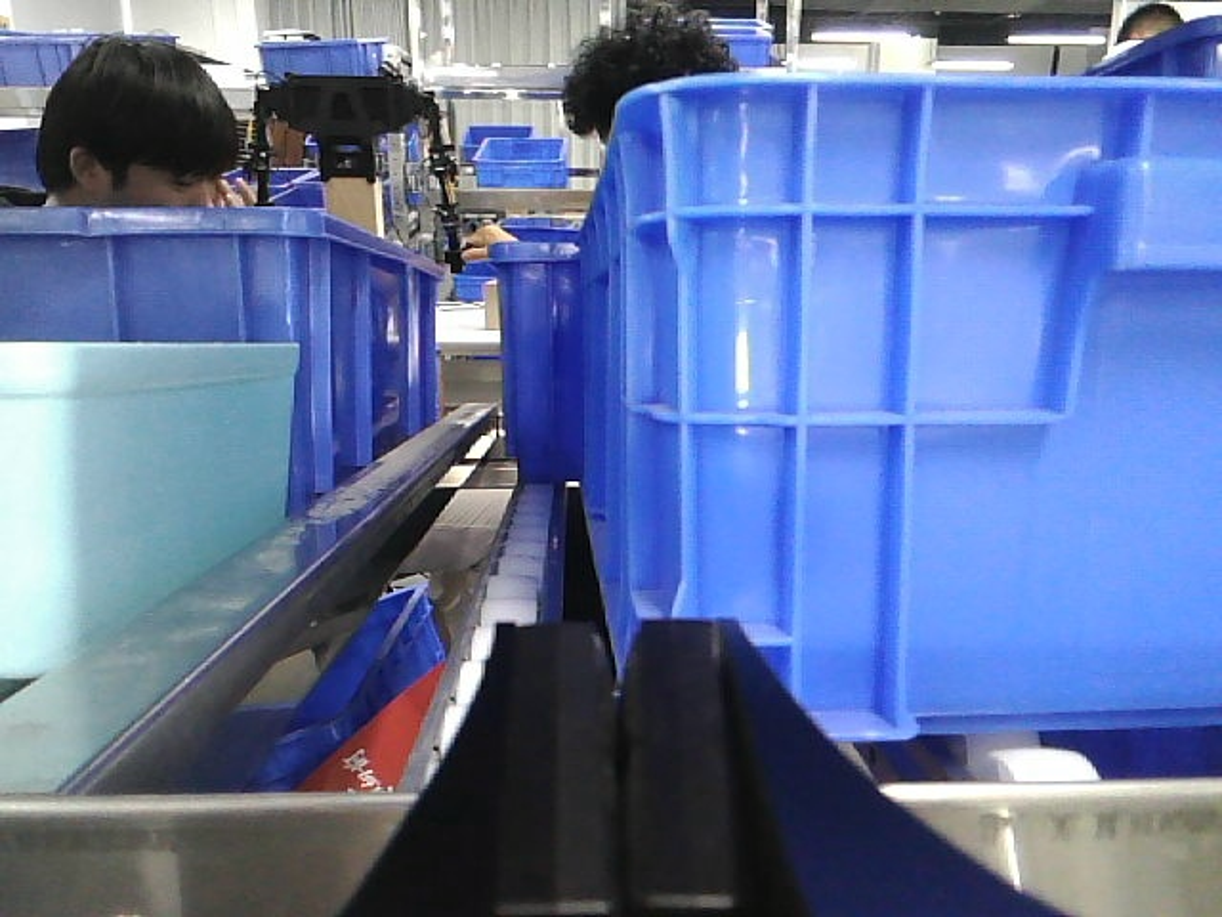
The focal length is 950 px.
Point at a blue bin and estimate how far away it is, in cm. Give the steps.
Pixel: (909, 444)
Edges: (911, 77), (911, 734)
Size in pixels = 734 - 77 = 657 px
True size ~ 16.3 cm
Distance = focal length * true size / size in pixels = 950 * 16.3 / 657 = 23.6 cm
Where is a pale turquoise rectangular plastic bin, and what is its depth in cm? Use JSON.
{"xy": [146, 449], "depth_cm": 32.6}
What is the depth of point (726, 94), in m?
0.222
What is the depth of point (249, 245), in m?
0.492
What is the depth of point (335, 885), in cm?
20.5
